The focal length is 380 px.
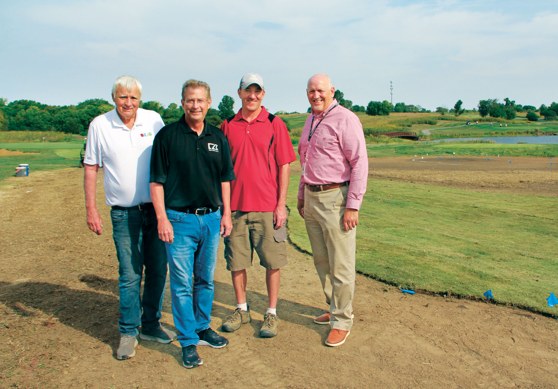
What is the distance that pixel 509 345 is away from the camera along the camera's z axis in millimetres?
3406

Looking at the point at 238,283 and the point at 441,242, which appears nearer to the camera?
the point at 238,283

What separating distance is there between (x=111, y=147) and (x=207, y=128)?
80 cm

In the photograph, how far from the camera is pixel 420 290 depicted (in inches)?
186

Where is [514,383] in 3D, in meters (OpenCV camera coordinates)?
(1.75, 1.40, 2.85)

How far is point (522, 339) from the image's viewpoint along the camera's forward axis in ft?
11.6

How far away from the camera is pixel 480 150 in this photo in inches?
1358

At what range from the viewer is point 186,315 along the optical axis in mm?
3197

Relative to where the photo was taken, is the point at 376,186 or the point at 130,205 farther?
the point at 376,186

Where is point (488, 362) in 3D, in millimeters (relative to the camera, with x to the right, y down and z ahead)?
(1716, 1375, 3135)

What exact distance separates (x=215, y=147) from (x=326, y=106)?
115 centimetres

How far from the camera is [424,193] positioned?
41.7 feet

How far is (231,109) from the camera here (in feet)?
197

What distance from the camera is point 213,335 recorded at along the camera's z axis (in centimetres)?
347

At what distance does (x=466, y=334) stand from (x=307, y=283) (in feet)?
6.66

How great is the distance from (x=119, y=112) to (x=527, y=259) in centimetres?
596

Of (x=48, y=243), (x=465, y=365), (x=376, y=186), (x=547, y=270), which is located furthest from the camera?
(x=376, y=186)

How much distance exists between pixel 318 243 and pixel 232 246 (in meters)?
0.84

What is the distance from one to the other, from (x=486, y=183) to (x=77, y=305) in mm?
15786

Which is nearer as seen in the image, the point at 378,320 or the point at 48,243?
the point at 378,320

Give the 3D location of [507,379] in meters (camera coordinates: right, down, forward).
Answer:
(1.73, 1.40, 2.90)

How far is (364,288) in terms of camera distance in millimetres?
4891

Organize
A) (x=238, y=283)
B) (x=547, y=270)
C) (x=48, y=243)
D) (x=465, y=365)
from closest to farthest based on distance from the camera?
(x=465, y=365) → (x=238, y=283) → (x=547, y=270) → (x=48, y=243)
